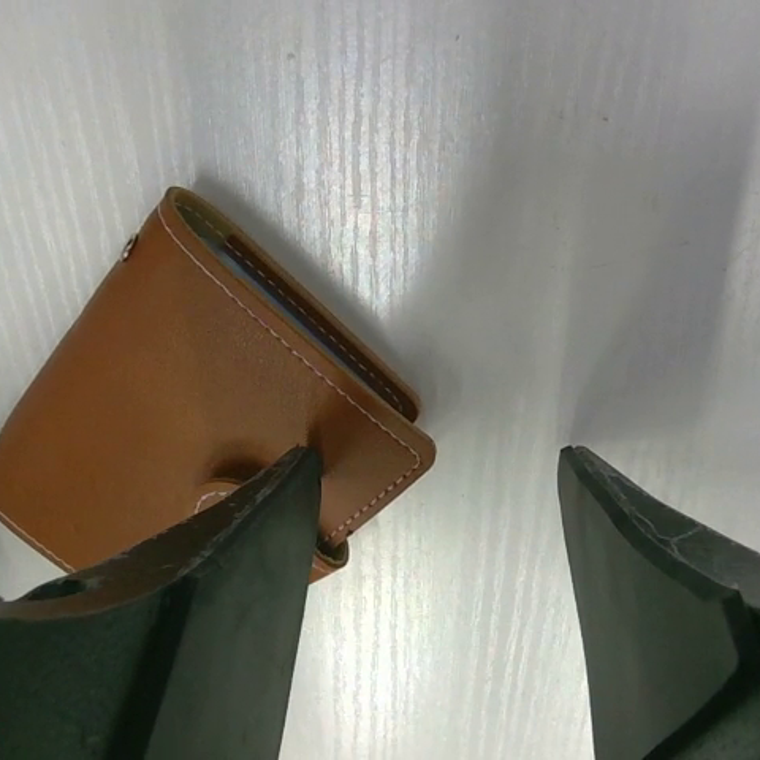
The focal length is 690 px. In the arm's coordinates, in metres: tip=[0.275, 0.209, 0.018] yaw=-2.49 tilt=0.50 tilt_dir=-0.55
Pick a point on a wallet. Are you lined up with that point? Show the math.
Wallet: pixel (208, 372)
Where the gripper would land: (437, 459)
Offset right in the picture ≈ -0.050 m
Offset up in the picture ≈ 0.018 m
Picture right, in the arm's axes = (cos(yaw), sin(yaw)) = (cos(-2.49), sin(-2.49)) = (-0.795, -0.606)
Picture up, in the arm's axes = (-sin(yaw), cos(yaw)) = (0.606, -0.795)
Move = offset right * picture right + offset up * picture up = -0.050 * (-0.795, -0.606) + 0.018 * (0.606, -0.795) = (0.051, 0.016) m
Target = tip + move = (0.275, 0.209) + (0.051, 0.016) = (0.326, 0.225) m
Distance to move = sqrt(0.051^2 + 0.016^2) = 0.053 m
Lined up (within 0.02 m)? 0.053 >= 0.02, so no
